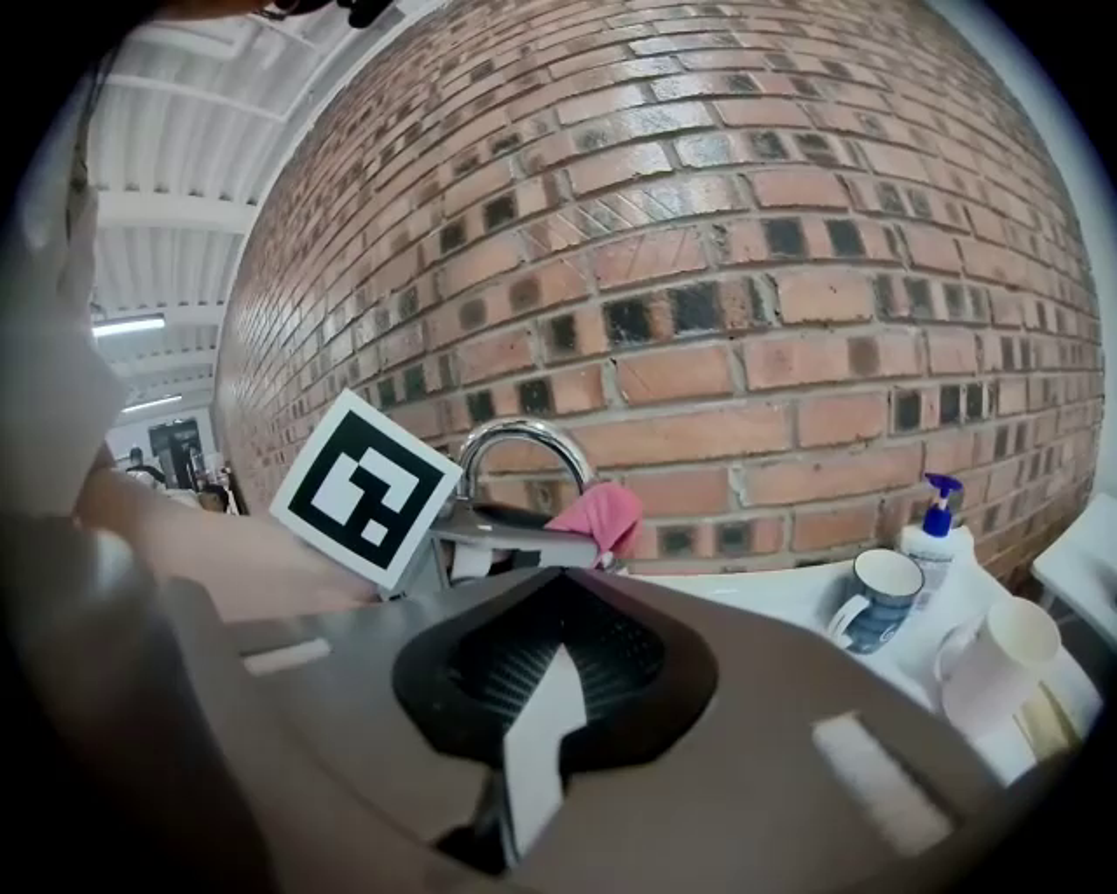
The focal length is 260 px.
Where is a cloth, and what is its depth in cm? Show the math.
Location: (606, 514)
Endpoints: (574, 501), (634, 537)
Size in the image = √((634 − 574)² + (537 − 501)²) = 70 px
Actual size ≈ 5.5 cm
Depth = focal length × actual size ÷ size in the image = 260 × 5.5 ÷ 70 = 20.4 cm
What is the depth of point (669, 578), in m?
0.286
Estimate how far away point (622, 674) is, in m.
0.064
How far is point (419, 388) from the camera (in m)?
0.361
